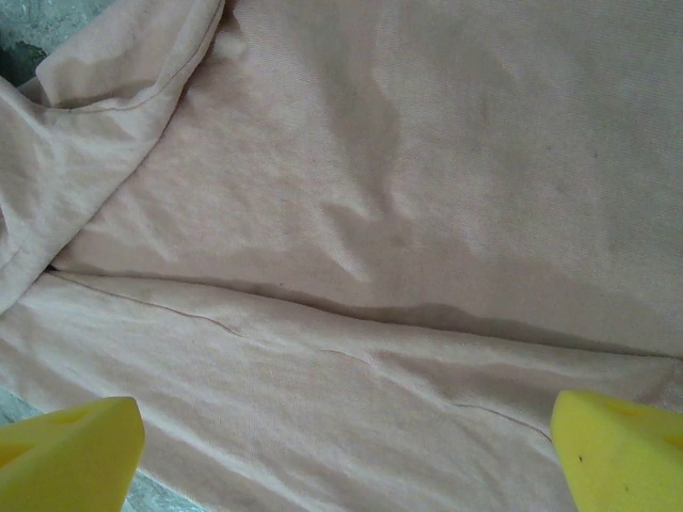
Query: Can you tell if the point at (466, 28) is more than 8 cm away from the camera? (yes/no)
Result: yes
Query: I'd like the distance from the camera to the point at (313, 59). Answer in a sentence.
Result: Along the camera's viewing axis, the point at (313, 59) is 16.1 cm out.
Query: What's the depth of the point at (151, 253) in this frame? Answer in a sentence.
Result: The estimated depth of the point at (151, 253) from the camera is 22.1 cm.
